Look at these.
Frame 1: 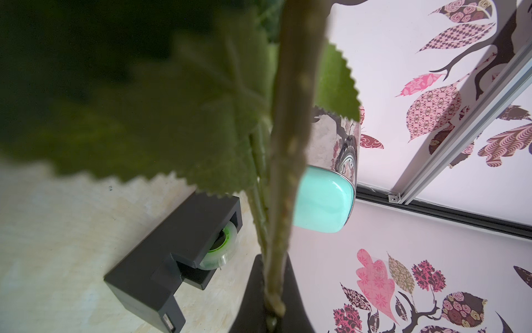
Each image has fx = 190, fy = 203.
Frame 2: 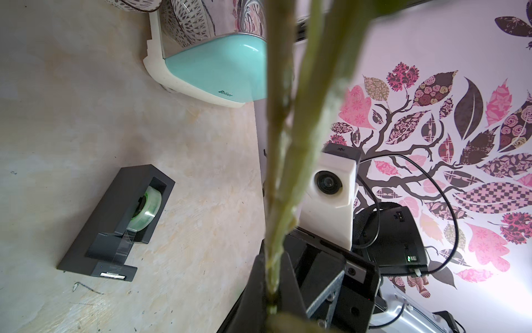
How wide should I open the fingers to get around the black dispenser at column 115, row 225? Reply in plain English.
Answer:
To grasp the black dispenser at column 115, row 225, the gripper must open about 0.069 m.
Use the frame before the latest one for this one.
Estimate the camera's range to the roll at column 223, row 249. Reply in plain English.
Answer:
The depth at the roll at column 223, row 249 is 0.180 m.
